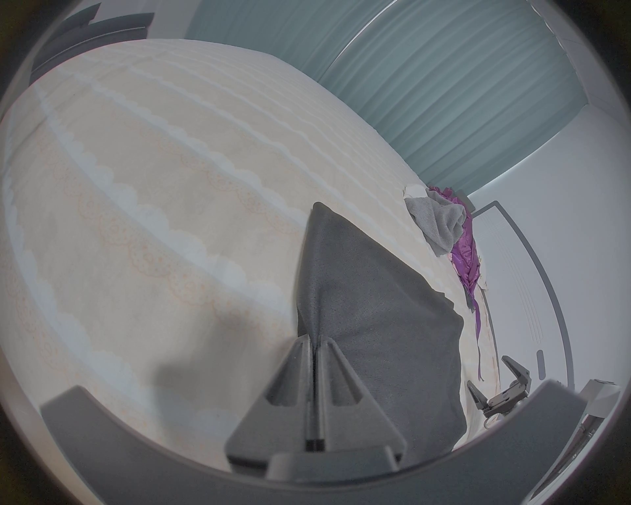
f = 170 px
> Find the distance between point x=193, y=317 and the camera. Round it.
It's 3 in away.
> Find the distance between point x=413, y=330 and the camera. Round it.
It's 6 in away.
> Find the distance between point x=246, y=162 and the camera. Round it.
It's 6 in away.
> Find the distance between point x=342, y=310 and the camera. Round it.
It's 5 in away.
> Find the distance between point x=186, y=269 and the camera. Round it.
It's 3 in away.
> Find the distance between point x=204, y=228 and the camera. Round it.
It's 4 in away.
